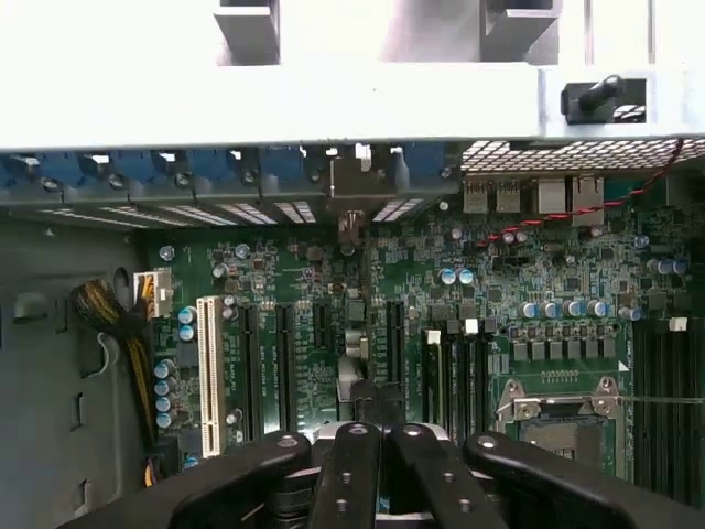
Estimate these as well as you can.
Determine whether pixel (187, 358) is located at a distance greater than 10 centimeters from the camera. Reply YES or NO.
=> YES
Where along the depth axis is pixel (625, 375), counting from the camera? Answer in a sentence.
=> Pixel (625, 375) has a depth from the camera of 25.0 centimeters.
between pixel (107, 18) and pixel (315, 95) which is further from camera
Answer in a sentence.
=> Out of pixel (107, 18) and pixel (315, 95), the one further from the camera is pixel (107, 18).
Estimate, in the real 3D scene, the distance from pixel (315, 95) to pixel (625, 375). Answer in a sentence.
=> Measured in 3D, the distance from pixel (315, 95) to pixel (625, 375) is 25.0 centimeters.
